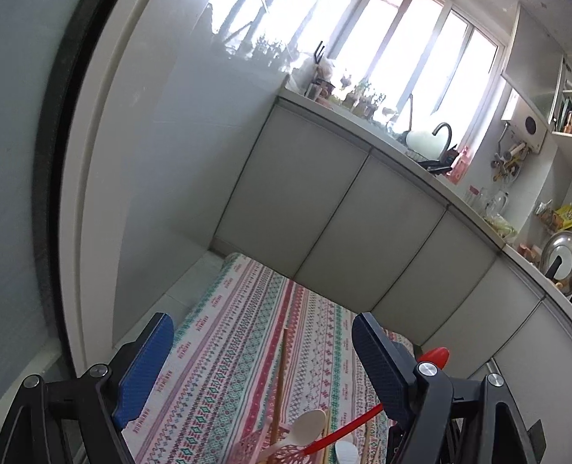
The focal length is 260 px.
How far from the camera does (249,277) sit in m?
0.62

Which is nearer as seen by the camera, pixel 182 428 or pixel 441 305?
pixel 182 428

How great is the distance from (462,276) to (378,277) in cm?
43.8

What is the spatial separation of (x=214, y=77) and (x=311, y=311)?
22.35 inches

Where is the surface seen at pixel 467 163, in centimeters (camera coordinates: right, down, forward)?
(118.3, -45.4, 136.8)

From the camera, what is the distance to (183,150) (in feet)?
1.62

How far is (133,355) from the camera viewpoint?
0.236 ft

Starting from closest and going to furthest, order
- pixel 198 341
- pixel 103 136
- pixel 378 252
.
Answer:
pixel 103 136, pixel 198 341, pixel 378 252

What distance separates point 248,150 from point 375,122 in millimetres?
910

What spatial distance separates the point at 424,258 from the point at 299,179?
2.101ft

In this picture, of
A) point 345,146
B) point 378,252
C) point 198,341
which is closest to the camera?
point 198,341

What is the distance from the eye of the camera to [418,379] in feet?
0.22

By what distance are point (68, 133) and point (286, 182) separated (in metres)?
0.95

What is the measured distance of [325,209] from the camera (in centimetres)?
103.9

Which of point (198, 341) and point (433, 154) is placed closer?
point (198, 341)

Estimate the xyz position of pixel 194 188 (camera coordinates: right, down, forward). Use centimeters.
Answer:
(-24.2, -11.8, 66.8)

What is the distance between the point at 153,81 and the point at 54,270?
140 millimetres

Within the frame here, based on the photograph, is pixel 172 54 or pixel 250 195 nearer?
pixel 172 54

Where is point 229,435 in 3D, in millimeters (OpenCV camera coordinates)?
(-71, 277, 273)

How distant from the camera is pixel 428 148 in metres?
1.17

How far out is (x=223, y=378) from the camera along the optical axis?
0.36 metres

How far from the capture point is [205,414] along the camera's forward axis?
0.29 m

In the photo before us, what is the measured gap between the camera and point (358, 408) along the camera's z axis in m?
0.42
